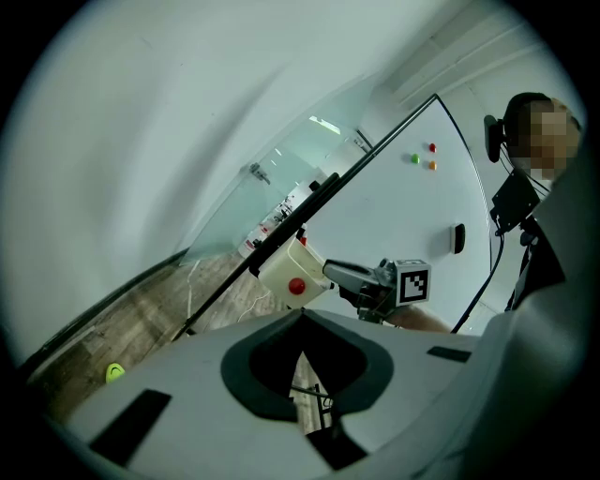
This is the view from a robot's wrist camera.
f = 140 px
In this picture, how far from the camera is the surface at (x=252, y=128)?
57.1 cm
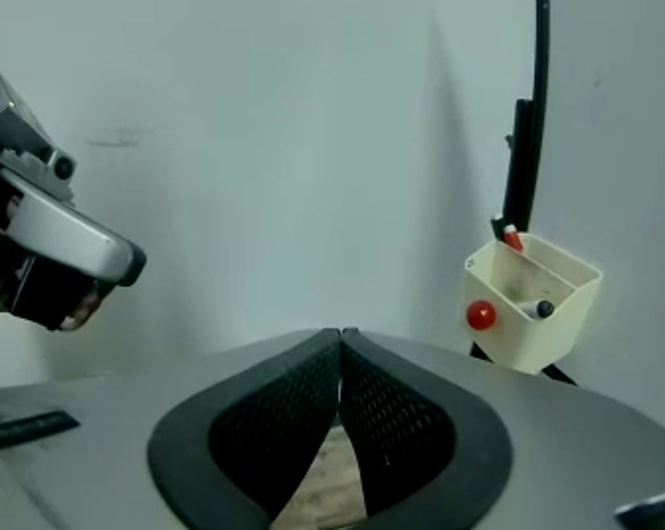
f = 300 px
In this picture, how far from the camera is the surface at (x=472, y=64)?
64.6 cm
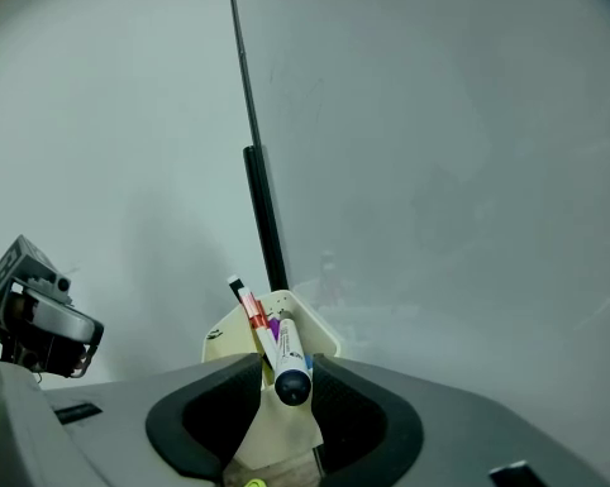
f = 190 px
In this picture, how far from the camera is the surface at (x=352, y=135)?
6.4 cm
